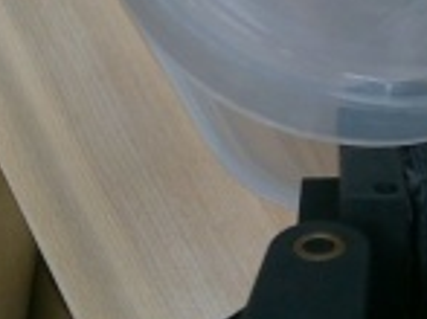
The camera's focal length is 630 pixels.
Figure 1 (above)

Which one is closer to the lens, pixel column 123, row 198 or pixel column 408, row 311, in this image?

Pixel column 408, row 311.

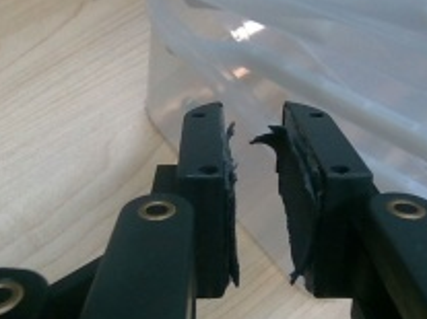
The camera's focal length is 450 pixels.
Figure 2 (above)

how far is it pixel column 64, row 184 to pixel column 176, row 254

Approx. 20.3 centimeters.

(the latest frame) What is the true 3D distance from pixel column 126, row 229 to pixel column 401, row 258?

Approx. 4.2 centimeters.

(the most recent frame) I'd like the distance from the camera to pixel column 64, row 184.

Approx. 25.4 centimeters.

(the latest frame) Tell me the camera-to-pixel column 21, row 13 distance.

Approx. 29.3 centimeters.

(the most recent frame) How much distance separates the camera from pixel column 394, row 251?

Approx. 6.5 centimeters.

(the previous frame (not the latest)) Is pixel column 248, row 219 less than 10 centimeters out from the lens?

No.

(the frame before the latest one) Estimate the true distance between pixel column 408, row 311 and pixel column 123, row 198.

Approx. 18.8 centimeters.

